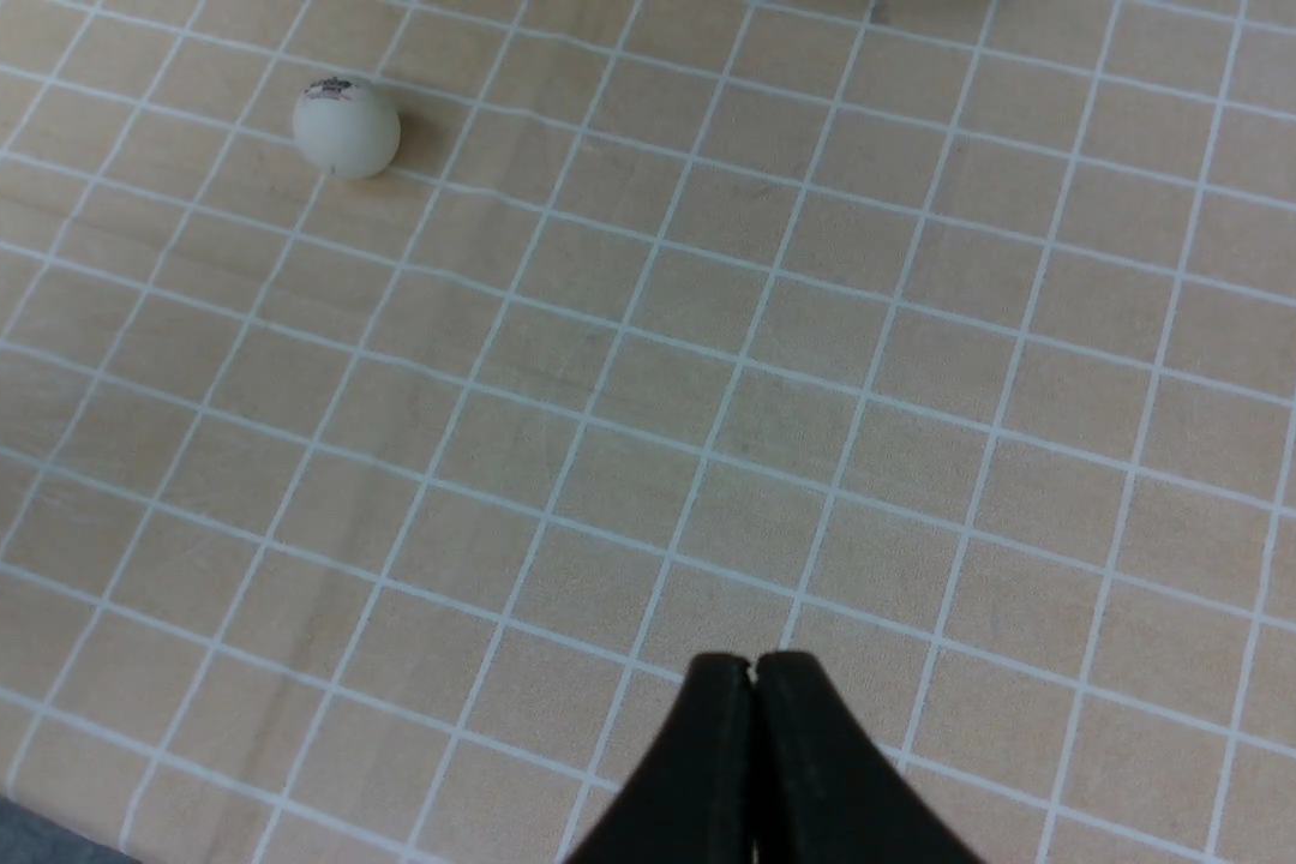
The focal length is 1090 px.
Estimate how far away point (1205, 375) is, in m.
0.390
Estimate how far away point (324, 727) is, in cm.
37.6
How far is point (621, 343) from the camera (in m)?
0.414
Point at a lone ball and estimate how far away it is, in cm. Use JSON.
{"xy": [347, 129], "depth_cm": 42.1}
